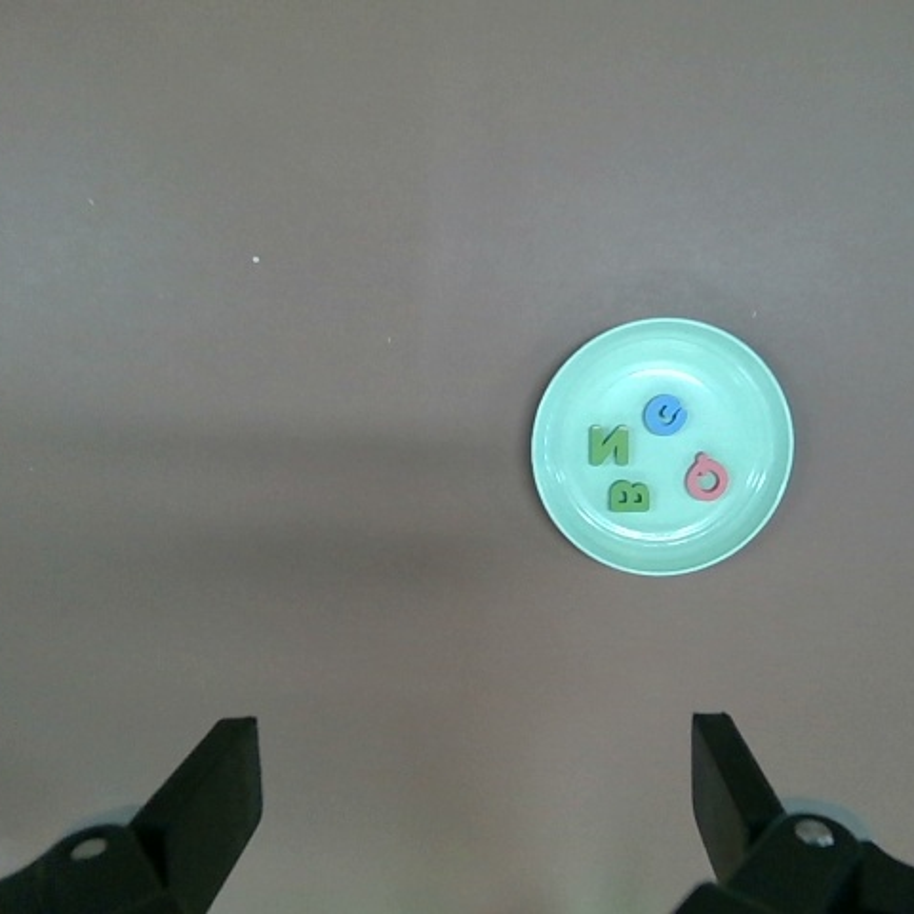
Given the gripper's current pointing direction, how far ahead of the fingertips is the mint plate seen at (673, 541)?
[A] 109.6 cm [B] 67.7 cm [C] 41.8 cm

[C] 41.8 cm

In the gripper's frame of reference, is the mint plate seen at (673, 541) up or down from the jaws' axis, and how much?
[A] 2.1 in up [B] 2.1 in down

[B] 2.1 in down

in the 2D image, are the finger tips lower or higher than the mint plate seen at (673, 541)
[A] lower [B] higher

[A] lower

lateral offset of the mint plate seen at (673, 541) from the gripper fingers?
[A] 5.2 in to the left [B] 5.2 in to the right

[B] 5.2 in to the right

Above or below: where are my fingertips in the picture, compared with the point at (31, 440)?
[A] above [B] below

[B] below

